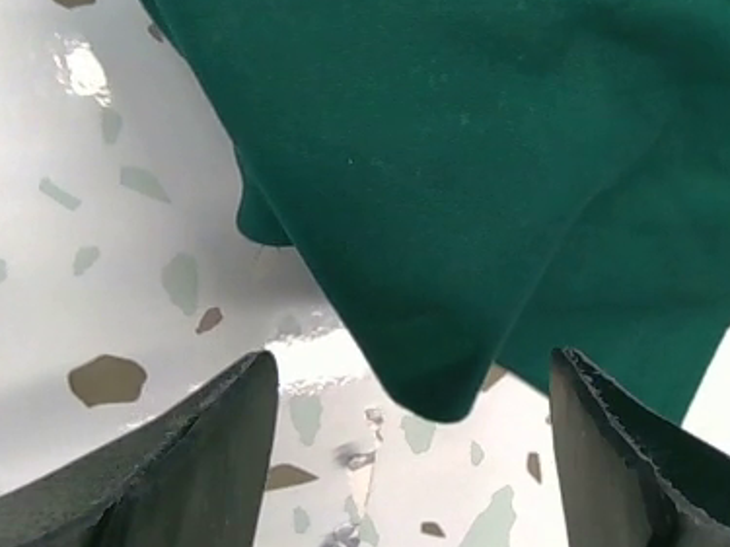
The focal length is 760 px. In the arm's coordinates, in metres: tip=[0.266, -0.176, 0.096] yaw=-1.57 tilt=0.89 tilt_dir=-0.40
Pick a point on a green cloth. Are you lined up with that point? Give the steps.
Green cloth: pixel (536, 32)
Going straight down, the gripper lands at: (375, 340)
Offset right in the image ≈ 0.040 m
Offset up in the image ≈ 0.071 m
Image right, in the arm's axes = (cos(yaw), sin(yaw)) = (cos(-1.57), sin(-1.57)) = (0.001, -1.000)
Image up, in the arm's axes = (-sin(yaw), cos(yaw)) = (1.000, 0.001)
Move = offset right × image right + offset up × image up = 0.040 × (0.001, -1.000) + 0.071 × (1.000, 0.001) = (0.071, -0.040) m
Goal = tip + move = (0.266, -0.176) + (0.071, -0.040) = (0.337, -0.216) m
Length of the move = √(0.071² + (-0.040)²) = 0.081 m
Lined up (within 0.02 m)? 0.081 ≥ 0.02, so no
